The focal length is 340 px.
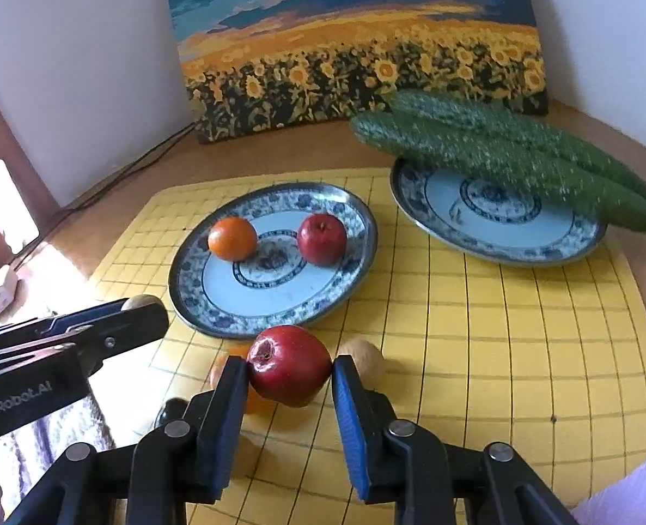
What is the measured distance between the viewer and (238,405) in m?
0.095

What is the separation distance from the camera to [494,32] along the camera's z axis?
1.006 feet

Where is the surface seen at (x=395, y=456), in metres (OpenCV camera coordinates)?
(0.019, 0.047, 0.071)

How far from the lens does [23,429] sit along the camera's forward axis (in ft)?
0.475

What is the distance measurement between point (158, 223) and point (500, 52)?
1.495 ft

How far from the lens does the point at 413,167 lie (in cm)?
26.5

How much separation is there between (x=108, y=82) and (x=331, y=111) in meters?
0.370

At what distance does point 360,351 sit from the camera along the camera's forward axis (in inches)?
5.92

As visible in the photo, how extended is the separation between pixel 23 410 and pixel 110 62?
1.815 feet

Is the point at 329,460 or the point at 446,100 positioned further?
the point at 446,100

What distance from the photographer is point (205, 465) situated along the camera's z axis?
0.064m

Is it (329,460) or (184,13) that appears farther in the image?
(184,13)

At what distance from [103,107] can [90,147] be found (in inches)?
2.92

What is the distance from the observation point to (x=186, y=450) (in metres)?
0.067

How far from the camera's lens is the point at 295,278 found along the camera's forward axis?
0.702ft

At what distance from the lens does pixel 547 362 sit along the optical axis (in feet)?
0.468

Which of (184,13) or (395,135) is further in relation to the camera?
(184,13)

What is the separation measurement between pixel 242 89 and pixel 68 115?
30.7cm

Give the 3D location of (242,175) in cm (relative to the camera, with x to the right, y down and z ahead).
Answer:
(-8.7, -9.6, 35.0)

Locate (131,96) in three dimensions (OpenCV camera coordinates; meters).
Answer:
(-0.308, -0.280, 0.439)

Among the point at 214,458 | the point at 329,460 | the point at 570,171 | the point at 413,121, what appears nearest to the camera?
the point at 214,458

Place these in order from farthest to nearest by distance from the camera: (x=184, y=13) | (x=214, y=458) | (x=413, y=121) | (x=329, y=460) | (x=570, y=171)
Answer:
(x=184, y=13)
(x=413, y=121)
(x=570, y=171)
(x=329, y=460)
(x=214, y=458)

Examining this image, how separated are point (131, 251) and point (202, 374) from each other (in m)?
0.178
